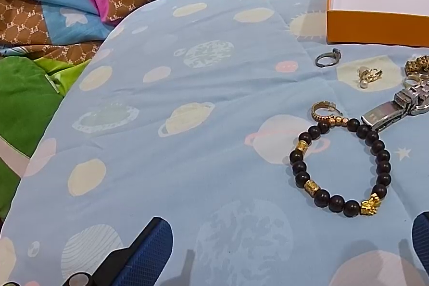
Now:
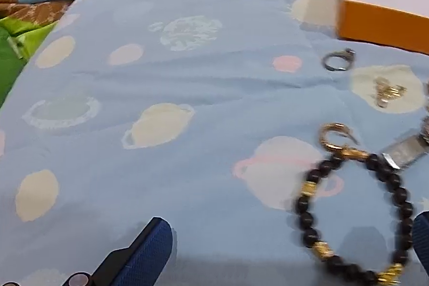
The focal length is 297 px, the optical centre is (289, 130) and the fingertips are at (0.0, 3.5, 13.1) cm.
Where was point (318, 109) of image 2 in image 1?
[310, 94]
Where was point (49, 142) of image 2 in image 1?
[96, 140]
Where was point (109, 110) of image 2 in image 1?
[146, 114]
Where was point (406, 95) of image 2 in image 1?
[384, 77]
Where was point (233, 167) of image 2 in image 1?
[244, 139]
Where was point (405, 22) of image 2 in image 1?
[383, 20]
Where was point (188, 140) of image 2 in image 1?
[209, 125]
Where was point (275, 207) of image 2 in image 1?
[276, 162]
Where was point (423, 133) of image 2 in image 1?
[396, 100]
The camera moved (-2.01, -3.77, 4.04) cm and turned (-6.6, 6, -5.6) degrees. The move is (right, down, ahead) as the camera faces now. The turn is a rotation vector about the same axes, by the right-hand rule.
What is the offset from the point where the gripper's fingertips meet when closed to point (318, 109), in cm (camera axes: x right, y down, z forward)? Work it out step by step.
In image 1: (310, 94)
Lens distortion: small
With the camera's turn undone = (310, 94) rotated by (6.6, -6, 5.6) degrees = (284, 60)
Shift in y = 60 − 109 = -49 px
Pixels from centre = 60 − 130 = -70 px
Depth = (focal length × move down − pixels from centre × move ahead) / shift = (297 × (-3.77) − (-70) × 4.04) / (-49) = (-1119.69 − (-282.8)) / (-49) = -836.89 / (-49) = 17.1 cm
Right of the camera = (x − centre x) × depth / focal length = (318 − 289) × 17.1 / 297 = 1.7 cm
Down from the camera = (y − centre y) × depth / focal length = (109 − 130) × 17.1 / 297 = -1.2 cm
From the fingertips = (right, down, depth) − fingertips = (1.7, -1.2, 17.1) − (0.0, 3.5, 13.1) = (1.7, -4.7, 4.0) cm
Between the fingers? no
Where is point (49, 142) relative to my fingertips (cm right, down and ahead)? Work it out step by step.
In image 1: (96, 140)
Lens distortion: too large to triangulate
Depth ≈ 14.3 cm
Right of the camera ≈ -15.3 cm
Down from the camera ≈ 0.8 cm
From the fingertips = (right, down, depth) − fingertips = (-15.3, 0.8, 14.3) − (0.0, 3.5, 13.1) = (-15.3, -2.7, 1.2) cm
Between the fingers? no
